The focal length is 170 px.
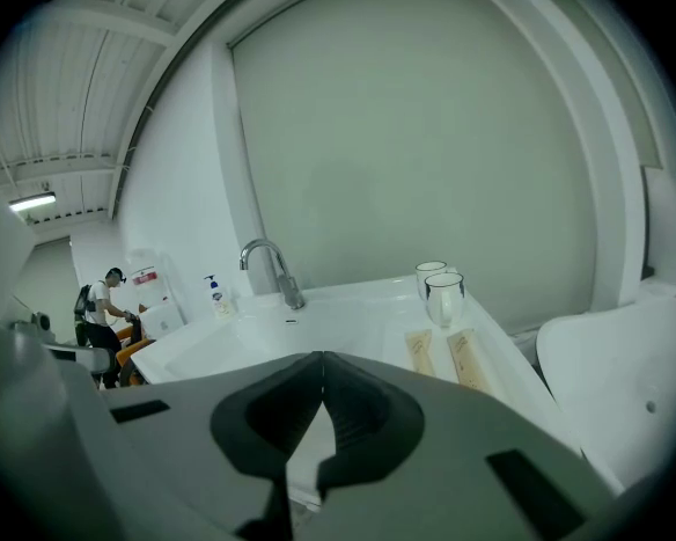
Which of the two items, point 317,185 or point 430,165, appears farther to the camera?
point 317,185

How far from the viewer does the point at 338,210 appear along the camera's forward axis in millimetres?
657

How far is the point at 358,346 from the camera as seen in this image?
1.546 feet

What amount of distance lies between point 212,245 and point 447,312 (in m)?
0.94

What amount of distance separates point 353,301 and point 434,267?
0.26 metres

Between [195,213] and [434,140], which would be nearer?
[434,140]

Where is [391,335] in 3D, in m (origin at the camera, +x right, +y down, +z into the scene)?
(0.116, 0.139, 0.357)

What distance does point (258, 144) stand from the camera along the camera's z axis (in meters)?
0.68

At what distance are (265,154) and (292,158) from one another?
0.515 ft

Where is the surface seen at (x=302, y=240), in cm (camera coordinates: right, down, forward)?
(-15.3, -13.1, 74.0)

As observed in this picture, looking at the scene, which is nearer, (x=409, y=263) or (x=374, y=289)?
(x=374, y=289)

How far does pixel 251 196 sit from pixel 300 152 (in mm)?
318

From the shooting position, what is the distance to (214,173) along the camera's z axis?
611mm

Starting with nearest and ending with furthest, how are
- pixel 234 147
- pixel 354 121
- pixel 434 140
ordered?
pixel 434 140 < pixel 354 121 < pixel 234 147

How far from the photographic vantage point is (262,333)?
58.2 centimetres

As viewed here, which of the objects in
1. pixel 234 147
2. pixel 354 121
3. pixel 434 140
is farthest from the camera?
pixel 234 147

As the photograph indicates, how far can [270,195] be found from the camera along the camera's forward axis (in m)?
0.73

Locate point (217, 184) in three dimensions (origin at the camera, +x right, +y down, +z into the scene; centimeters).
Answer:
(-53.2, -38.0, 62.3)

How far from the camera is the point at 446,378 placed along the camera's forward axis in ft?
0.67

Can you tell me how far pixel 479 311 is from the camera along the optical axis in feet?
1.00

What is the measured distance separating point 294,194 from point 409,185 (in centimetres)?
45.9

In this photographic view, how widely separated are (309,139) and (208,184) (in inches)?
19.83

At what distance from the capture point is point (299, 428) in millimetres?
78
